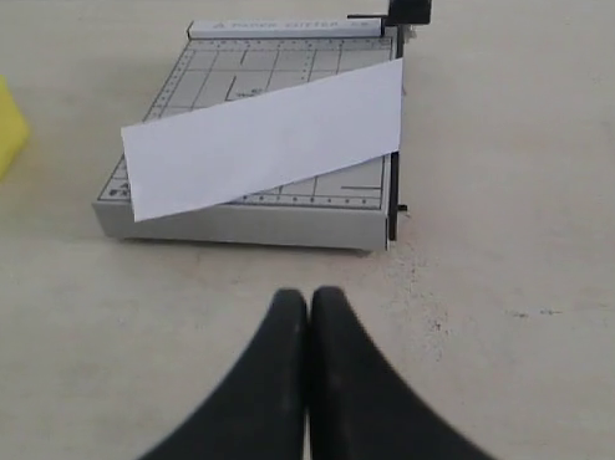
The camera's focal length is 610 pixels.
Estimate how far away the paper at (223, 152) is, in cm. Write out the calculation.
Real size ≈ 18.1 cm
Opposite edges: (128, 176), (400, 109)
Size in pixels = √((400 − 128)² + (176 − 109)²) = 280 px
Depth = focal length × real size ÷ size in pixels = 610 × 18.1 ÷ 280 = 39.4 cm
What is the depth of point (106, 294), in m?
0.362
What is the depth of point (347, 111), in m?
0.416
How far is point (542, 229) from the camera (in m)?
0.372
